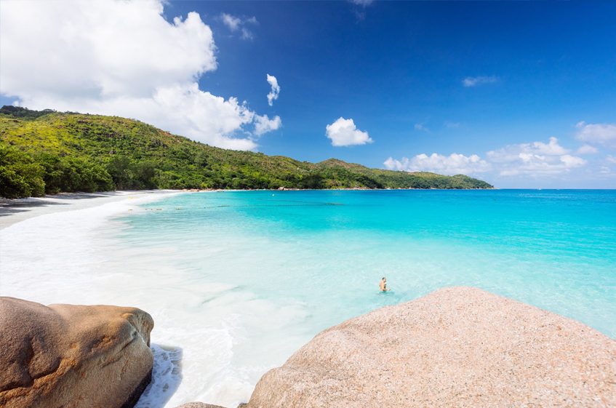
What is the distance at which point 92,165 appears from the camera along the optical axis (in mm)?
56281

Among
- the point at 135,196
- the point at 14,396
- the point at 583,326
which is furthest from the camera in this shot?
the point at 135,196

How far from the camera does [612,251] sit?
15.8m

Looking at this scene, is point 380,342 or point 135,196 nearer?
point 380,342

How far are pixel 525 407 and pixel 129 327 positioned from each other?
4.79 metres

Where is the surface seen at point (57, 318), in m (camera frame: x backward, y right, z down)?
(-3.21, -3.23, 1.47)

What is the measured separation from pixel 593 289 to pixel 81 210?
37.7 meters

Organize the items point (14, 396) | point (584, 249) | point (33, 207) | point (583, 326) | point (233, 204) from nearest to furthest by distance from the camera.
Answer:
1. point (14, 396)
2. point (583, 326)
3. point (584, 249)
4. point (33, 207)
5. point (233, 204)

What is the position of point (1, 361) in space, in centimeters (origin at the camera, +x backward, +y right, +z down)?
(-250, -306, 158)

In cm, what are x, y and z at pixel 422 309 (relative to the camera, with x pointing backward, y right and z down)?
(-418, 192, 176)

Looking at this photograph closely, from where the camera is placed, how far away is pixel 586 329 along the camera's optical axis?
2.94m

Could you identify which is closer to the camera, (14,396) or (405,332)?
(14,396)

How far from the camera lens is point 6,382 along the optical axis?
244cm

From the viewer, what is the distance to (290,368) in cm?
330

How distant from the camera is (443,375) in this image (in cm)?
267

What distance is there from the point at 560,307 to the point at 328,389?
991cm

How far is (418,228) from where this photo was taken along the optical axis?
24609 millimetres

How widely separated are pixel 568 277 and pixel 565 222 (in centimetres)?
2567

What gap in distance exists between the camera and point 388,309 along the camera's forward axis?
4395mm

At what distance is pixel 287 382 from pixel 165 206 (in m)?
41.8

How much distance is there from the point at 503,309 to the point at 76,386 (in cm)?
566

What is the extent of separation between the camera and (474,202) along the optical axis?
7000 cm

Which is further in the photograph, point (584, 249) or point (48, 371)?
point (584, 249)
